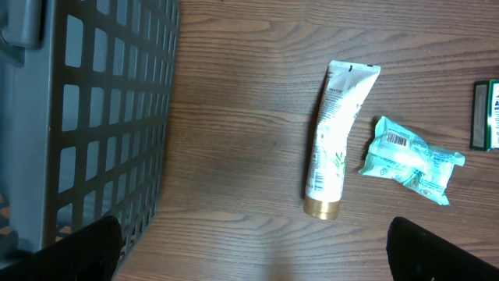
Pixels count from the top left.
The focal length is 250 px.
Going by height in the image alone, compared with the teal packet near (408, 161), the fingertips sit lower.
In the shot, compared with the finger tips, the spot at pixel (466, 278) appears lower.
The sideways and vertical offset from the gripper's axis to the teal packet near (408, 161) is 20 cm right and 9 cm down.
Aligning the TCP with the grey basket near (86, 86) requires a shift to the left.
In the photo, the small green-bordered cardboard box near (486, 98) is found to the right of the gripper.
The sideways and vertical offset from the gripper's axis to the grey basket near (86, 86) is 10 cm left and 4 cm up.
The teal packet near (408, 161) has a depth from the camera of 32 cm.
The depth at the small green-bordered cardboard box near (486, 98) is 33 cm.
